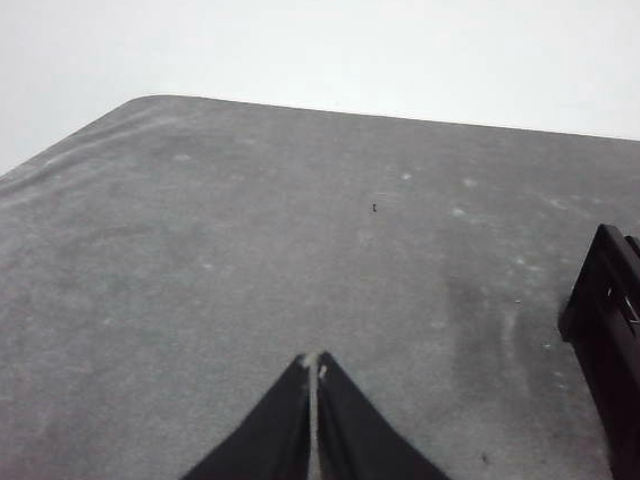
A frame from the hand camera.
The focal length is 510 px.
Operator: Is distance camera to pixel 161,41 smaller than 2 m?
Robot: Yes.
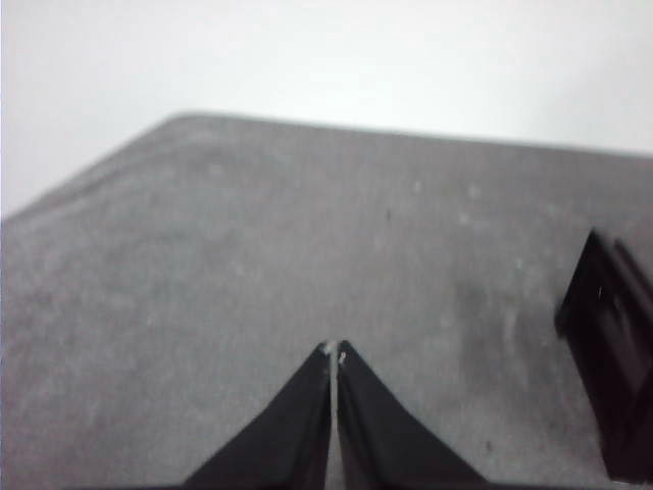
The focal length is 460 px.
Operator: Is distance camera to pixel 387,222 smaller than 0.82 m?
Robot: Yes.
